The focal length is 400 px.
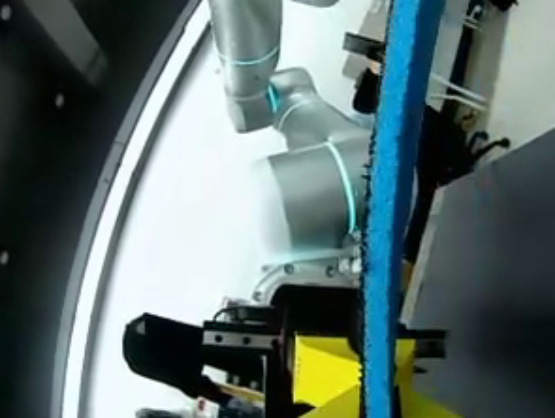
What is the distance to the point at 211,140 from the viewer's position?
3.289m

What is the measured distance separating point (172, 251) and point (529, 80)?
2.930 metres

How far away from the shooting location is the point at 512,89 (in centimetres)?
231.5

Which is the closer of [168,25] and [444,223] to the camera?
[444,223]

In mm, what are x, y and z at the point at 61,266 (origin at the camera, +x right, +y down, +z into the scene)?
(-1737, 399, 2783)

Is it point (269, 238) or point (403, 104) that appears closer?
point (403, 104)

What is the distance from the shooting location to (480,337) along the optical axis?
0.549 m

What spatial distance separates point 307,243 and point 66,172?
3035 mm

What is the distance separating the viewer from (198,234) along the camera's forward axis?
10.424ft

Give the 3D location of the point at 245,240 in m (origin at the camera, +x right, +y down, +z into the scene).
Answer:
(-0.259, 0.242, 3.170)

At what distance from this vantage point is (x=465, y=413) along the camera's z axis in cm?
50.6

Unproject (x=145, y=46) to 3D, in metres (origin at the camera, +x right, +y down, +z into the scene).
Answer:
(-1.156, -1.324, 2.994)

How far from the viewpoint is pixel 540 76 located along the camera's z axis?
1972 mm

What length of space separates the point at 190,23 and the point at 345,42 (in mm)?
1286

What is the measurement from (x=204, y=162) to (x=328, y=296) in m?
3.135

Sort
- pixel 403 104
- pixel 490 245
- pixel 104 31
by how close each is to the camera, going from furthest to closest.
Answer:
pixel 104 31
pixel 490 245
pixel 403 104

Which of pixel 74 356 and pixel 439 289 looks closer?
pixel 439 289

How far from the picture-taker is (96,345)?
3.079m

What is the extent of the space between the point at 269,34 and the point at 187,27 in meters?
2.872

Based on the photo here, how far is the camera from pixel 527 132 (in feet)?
6.453

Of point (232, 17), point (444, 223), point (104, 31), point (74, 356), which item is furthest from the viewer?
point (104, 31)

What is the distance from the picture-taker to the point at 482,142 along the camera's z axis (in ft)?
8.271

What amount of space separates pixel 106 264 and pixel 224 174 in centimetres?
127.3
